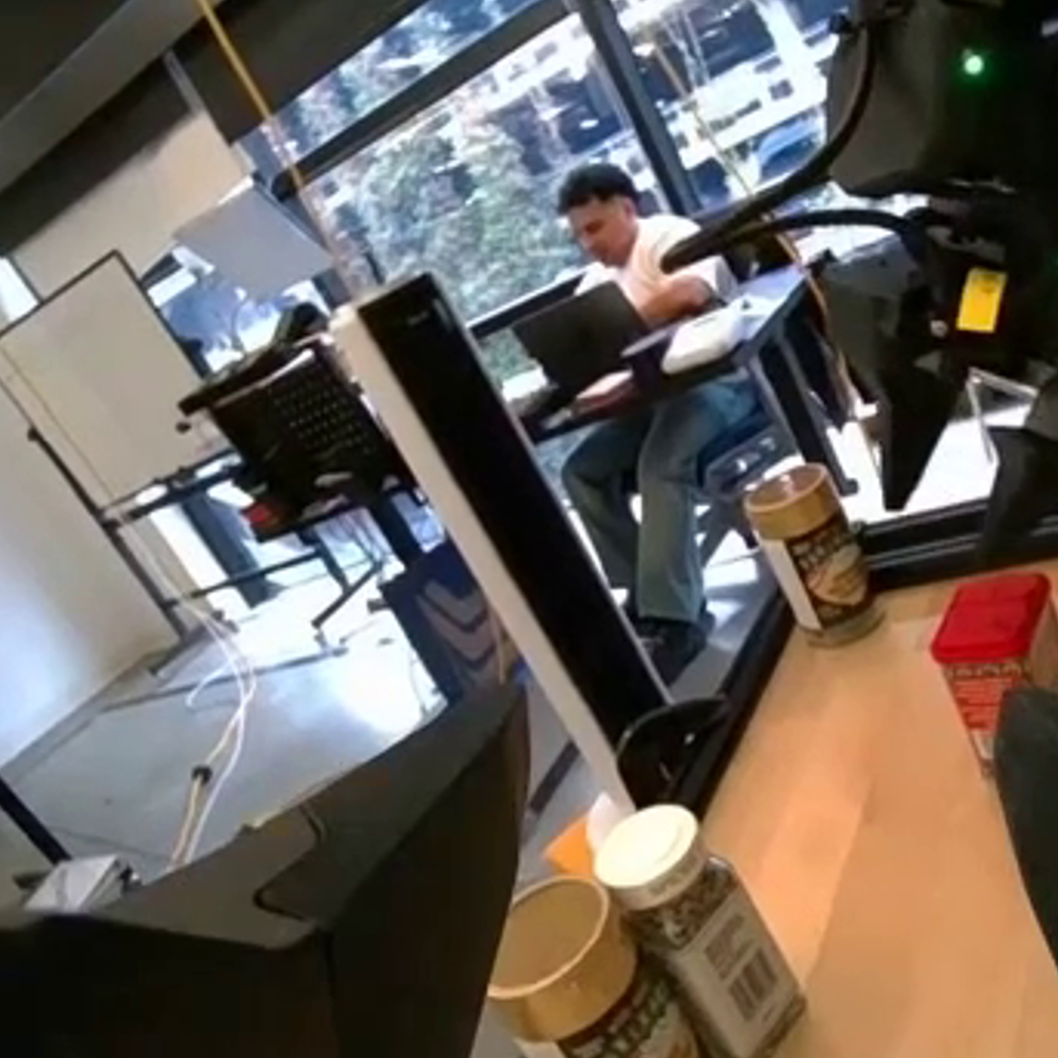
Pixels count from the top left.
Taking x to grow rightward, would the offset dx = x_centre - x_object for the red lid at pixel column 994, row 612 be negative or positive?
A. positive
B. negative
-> B. negative
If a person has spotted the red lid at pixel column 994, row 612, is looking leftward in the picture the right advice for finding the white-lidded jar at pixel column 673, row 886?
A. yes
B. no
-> A. yes
